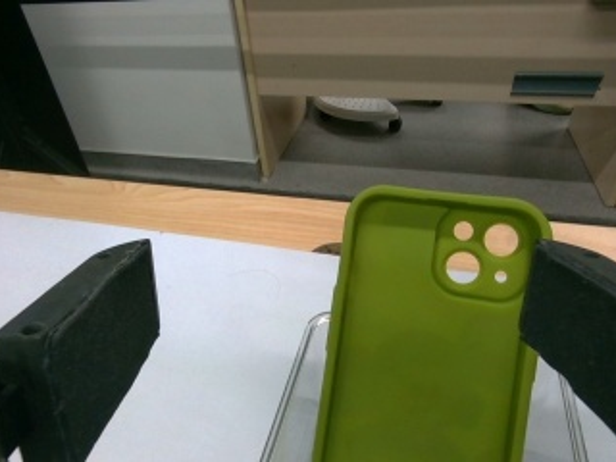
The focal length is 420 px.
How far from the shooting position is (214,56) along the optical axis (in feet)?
4.33

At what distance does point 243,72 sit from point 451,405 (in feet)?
4.40

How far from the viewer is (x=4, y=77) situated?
49.70 inches

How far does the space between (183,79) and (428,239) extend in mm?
1408

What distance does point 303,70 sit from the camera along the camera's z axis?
1.31 meters

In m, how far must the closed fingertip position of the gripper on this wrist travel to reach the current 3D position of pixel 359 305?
0.07

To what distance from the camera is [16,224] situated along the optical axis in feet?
1.25

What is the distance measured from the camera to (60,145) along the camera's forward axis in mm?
1430

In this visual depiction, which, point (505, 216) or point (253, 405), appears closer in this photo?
point (505, 216)

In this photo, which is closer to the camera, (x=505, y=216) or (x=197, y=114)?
(x=505, y=216)

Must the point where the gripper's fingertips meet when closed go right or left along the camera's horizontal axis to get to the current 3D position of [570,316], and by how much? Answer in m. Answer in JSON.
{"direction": "right", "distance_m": 0.045}

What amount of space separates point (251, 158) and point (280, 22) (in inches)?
19.09

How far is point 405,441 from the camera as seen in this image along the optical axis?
16.4cm

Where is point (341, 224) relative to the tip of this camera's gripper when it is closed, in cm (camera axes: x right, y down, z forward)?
(2.3, -1.2, 27.1)

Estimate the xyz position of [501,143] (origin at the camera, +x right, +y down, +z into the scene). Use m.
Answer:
(0.784, -0.355, 1.699)

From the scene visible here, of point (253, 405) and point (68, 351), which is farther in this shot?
point (253, 405)

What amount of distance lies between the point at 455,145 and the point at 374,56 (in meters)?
0.66

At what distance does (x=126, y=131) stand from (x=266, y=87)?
60.6 centimetres

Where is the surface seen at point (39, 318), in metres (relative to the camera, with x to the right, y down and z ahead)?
(-0.041, 0.013, 0.062)

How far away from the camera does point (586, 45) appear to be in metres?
1.06

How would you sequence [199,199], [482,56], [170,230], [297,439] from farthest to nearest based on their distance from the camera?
[482,56]
[199,199]
[170,230]
[297,439]

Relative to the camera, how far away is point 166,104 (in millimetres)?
1471

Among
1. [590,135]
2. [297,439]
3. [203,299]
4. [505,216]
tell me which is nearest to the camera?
[505,216]

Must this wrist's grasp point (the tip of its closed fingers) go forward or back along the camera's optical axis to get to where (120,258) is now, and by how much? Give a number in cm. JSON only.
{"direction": "back", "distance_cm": 3.0}

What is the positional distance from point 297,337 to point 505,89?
118.5 cm

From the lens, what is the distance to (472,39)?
112.4cm

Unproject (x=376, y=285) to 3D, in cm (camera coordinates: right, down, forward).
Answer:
(2.8, 2.2, 17.0)
